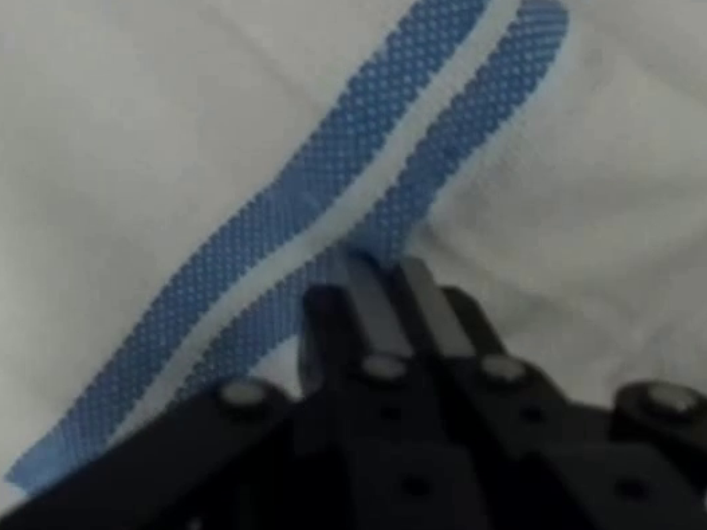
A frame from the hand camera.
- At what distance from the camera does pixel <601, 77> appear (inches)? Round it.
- 7 in, roughly.
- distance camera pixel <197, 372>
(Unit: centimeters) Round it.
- 18 cm, roughly.
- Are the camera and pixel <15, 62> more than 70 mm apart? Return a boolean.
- True
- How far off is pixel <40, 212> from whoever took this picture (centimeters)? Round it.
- About 17 cm from the camera.
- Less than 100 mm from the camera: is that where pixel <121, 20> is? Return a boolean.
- False
